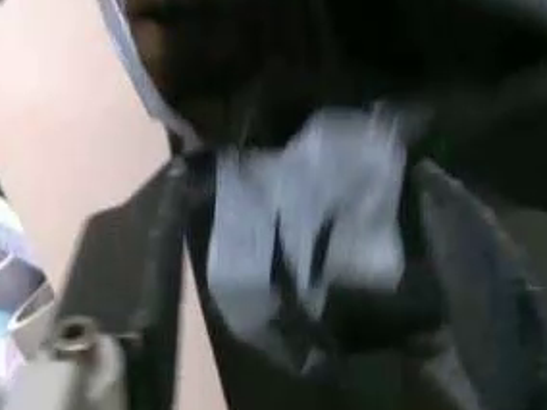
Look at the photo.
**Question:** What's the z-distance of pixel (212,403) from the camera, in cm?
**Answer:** 69.7 cm or so.

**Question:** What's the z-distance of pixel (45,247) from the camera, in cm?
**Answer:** 74.0 cm or so.

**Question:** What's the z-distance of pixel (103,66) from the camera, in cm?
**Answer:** 59.4 cm or so.

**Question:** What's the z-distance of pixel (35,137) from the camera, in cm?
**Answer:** 67.7 cm or so.

